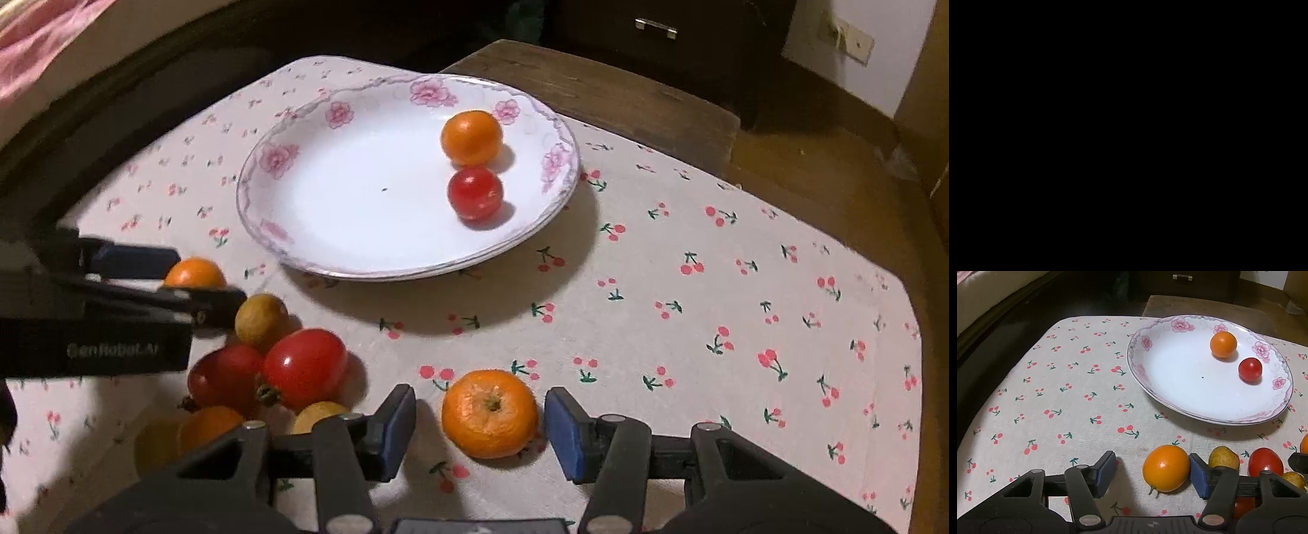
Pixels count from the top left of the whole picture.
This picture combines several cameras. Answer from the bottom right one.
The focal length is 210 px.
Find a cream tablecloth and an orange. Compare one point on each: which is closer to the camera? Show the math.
Cream tablecloth: at (1064, 395), depth ≈ 21.0 cm
Orange: at (1166, 468), depth ≈ 13.4 cm
Depths: 13.4 < 21.0
Answer: orange
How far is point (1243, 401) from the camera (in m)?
0.205
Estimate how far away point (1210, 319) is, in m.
0.266
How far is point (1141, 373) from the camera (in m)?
0.197
